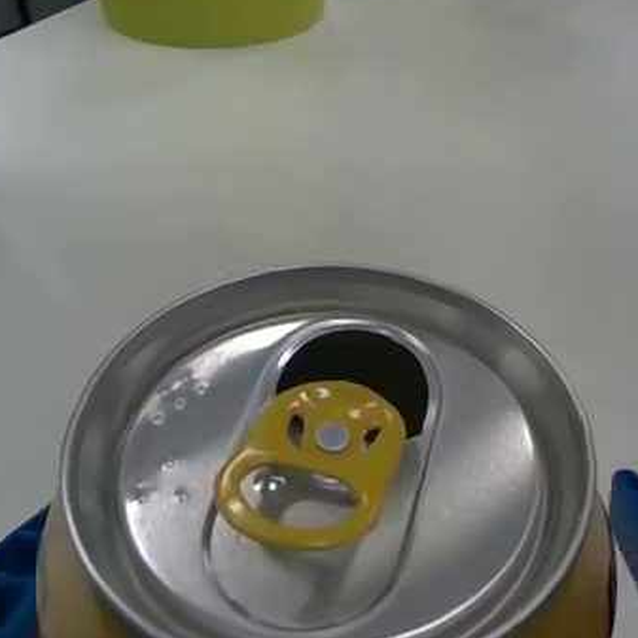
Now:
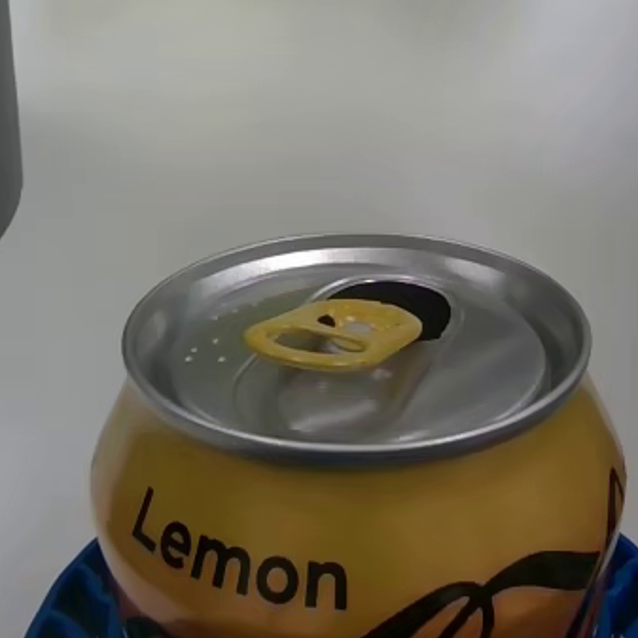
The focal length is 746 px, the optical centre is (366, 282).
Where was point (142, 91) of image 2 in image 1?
[140, 158]
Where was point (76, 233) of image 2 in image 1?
[23, 289]
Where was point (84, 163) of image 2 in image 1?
[55, 223]
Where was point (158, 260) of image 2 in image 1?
[110, 314]
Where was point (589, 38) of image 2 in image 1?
out of view
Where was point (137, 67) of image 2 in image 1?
[140, 138]
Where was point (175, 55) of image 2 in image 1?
[184, 127]
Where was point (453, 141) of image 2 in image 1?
[497, 190]
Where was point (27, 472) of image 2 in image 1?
out of view
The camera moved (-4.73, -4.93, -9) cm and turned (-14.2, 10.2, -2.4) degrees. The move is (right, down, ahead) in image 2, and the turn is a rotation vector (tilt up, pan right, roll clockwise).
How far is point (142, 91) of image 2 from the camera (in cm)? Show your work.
Same point in image 1: (140, 158)
Lens distortion: small
Corrected for the turn = (140, 158) rotated by (14.2, -10.2, 2.4) degrees = (-31, -78)
Disparity in x = -31 - 142 = -173 px
Pixels from centre = -31 - 366 = -397 px
Depth = (focal length × move right - pixels from centre × move ahead) / disparity = (746 × (-4.73) - (-397) × (-9)) / (-173) = (-3528.58 - 3573) / (-173) = -7101.58 / (-173) = 41.0 cm
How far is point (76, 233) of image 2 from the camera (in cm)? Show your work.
Same point in image 1: (23, 289)
Lens distortion: small
Corrected for the turn = (23, 289) rotated by (14.2, -10.2, 2.4) degrees = (-166, 71)
Disparity in x = -166 - 76 = -242 px
Pixels from centre = -166 - 366 = -532 px
Depth = (focal length × move right - pixels from centre × move ahead) / disparity = (746 × (-4.73) - (-532) × (-9)) / (-242) = (-3528.58 - 4788) / (-242) = -8316.58 / (-242) = 34.4 cm
